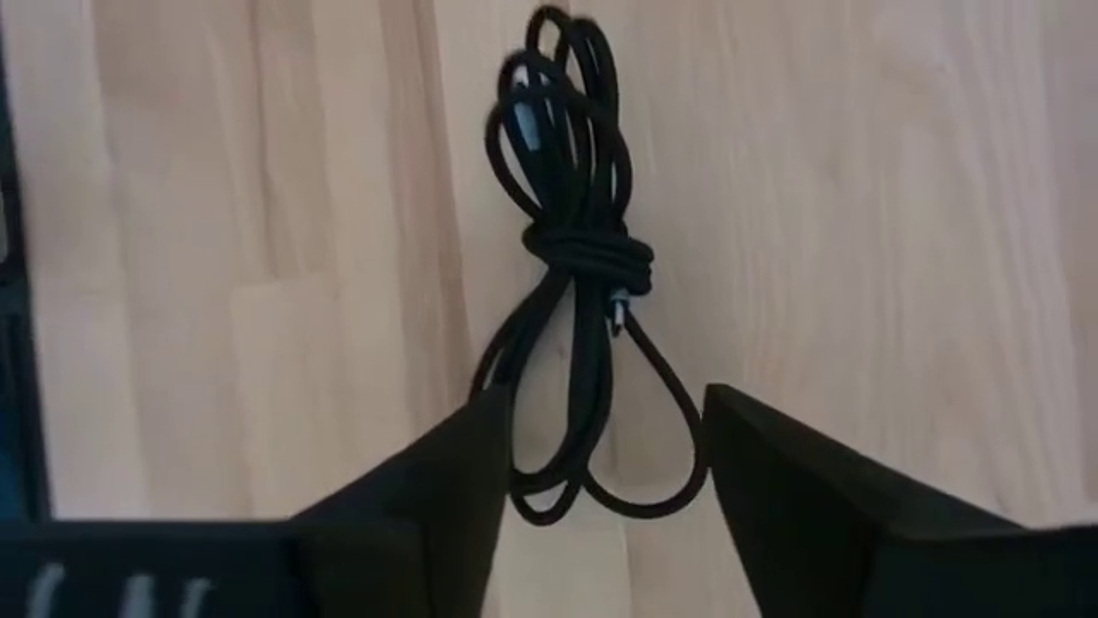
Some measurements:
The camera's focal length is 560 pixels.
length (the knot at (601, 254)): 1.5 in
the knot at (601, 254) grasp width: 0.5 in
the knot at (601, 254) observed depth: 6.2 in
